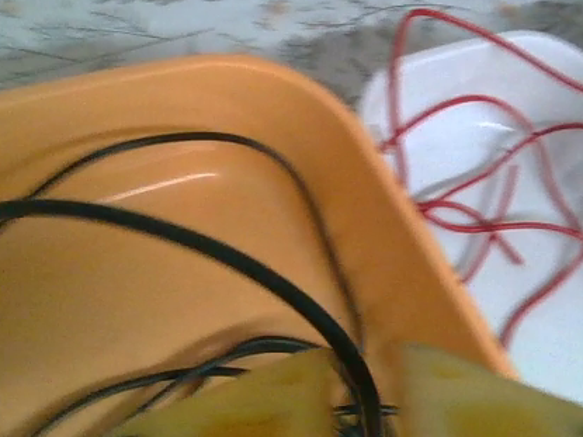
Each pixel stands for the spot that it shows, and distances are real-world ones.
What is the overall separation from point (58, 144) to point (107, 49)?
0.318 feet

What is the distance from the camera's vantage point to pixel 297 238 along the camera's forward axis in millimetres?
234

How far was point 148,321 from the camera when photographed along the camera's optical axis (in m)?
0.211

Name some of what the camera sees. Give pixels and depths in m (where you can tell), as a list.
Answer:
- orange tray (364, 187): 0.196 m
- black cable (181, 236)

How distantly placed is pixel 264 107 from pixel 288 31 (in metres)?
0.115

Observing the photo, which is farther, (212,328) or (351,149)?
(212,328)

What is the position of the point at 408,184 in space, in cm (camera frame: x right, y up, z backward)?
(5.8, 1.7, -26.9)

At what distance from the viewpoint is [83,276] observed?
21.2 centimetres

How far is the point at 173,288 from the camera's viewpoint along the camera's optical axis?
8.59 inches

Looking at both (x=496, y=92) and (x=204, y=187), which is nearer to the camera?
(x=204, y=187)

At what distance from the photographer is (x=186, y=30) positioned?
280 mm

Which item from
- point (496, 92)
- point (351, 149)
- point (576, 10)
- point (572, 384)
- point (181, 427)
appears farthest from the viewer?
point (576, 10)

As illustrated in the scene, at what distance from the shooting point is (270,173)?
22.8 centimetres

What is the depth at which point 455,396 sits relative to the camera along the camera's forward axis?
7.3cm

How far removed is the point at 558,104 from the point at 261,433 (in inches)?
10.47

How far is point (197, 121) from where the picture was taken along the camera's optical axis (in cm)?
20.4

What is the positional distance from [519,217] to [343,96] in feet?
0.377

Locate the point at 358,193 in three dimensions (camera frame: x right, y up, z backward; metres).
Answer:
(0.025, 0.009, -0.200)
